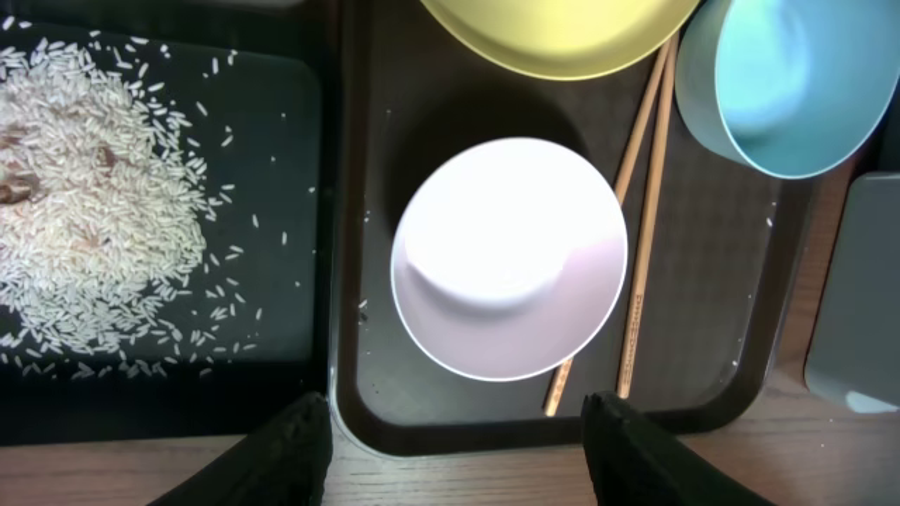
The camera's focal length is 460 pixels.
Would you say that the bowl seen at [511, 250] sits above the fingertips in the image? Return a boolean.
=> true
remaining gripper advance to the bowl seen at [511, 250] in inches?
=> 7 inches
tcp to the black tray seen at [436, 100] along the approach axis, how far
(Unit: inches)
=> 7 inches
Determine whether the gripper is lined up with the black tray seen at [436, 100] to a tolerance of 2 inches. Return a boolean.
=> true
